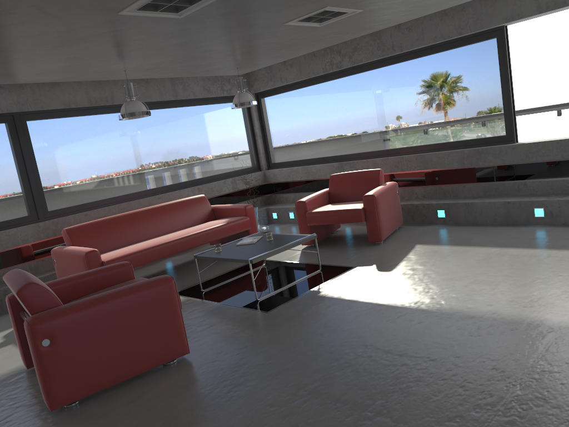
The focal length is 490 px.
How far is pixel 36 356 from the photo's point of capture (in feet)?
10.4

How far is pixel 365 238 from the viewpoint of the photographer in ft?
22.2

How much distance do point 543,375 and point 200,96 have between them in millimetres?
7159

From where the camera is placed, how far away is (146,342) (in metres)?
3.59

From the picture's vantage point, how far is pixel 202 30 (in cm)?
458

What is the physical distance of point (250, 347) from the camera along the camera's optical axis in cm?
382

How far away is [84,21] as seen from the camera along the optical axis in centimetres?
370

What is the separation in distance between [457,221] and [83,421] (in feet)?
17.2

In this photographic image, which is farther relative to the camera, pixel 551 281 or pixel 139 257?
pixel 139 257

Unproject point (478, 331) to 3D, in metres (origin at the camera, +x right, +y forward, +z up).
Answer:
(1.36, 3.44, -0.82)

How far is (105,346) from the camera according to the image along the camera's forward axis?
342 cm

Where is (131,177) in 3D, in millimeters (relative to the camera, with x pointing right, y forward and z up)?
(-2428, 7814, 577)

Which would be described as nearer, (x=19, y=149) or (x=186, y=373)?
(x=186, y=373)

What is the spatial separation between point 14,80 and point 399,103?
519cm

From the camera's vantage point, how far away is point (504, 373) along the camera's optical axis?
2864 mm

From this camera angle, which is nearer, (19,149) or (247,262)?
(247,262)

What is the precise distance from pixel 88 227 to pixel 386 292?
3965 mm

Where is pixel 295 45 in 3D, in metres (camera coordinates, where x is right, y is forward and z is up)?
(0.14, 6.15, 2.10)

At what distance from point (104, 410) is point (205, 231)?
3.50 meters

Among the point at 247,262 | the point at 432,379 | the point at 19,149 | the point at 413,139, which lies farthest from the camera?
the point at 413,139

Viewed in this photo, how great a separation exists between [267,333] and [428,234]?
3206mm

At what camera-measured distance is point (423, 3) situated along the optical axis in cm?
503

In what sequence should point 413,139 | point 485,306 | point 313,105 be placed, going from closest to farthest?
point 485,306 → point 413,139 → point 313,105
